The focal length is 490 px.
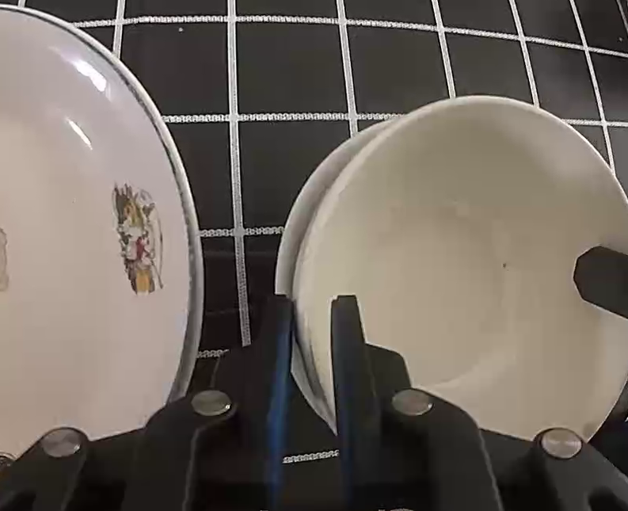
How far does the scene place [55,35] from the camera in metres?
0.124

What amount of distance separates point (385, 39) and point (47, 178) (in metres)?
0.141

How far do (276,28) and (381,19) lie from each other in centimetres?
4.5

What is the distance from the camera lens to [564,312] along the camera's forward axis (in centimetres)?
15.6

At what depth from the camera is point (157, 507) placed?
0.184 ft

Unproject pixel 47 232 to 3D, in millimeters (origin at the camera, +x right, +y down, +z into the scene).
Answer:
(-89, -5, 146)

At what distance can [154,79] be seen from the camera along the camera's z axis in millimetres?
162

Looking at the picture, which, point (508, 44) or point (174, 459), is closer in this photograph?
point (174, 459)

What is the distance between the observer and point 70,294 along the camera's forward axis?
147 millimetres

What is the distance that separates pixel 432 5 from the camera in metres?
0.190

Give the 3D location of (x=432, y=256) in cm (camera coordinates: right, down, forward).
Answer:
(4.0, 0.1, 16.1)

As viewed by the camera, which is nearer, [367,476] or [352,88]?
[367,476]

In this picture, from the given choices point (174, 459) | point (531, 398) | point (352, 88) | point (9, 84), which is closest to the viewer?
point (174, 459)

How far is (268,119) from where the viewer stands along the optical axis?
0.170 meters

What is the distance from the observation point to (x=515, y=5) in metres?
0.201

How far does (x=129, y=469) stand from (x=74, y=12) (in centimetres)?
16.8

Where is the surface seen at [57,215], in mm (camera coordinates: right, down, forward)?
(-86, -11, 146)

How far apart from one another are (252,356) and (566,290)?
0.120m

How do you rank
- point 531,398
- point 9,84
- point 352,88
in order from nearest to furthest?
point 9,84 → point 531,398 → point 352,88

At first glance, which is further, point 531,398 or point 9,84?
point 531,398

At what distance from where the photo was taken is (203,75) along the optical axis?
0.545ft

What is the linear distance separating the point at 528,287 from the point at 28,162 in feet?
0.587

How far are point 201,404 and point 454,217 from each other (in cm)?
11.3
